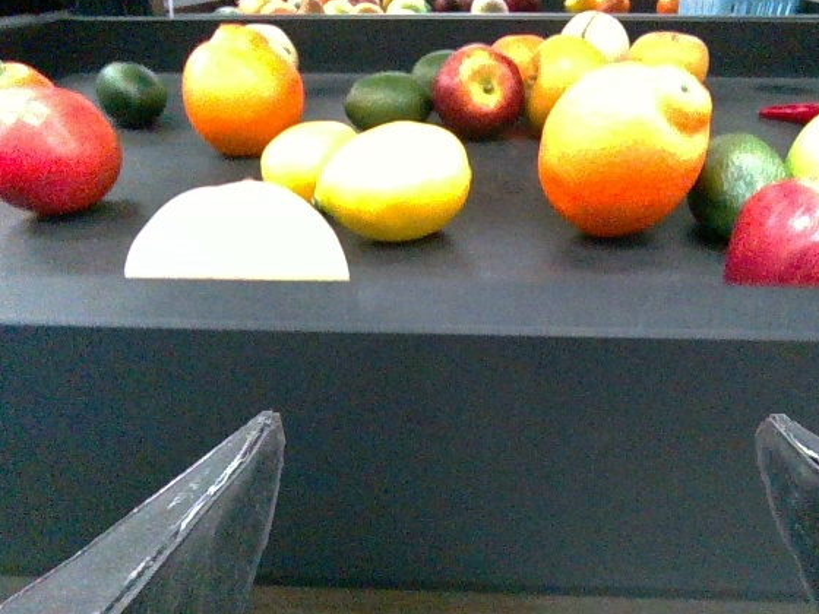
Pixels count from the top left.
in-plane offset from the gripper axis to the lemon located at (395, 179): left by 2 inches; down by 1 inch
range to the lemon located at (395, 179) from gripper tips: 9 inches
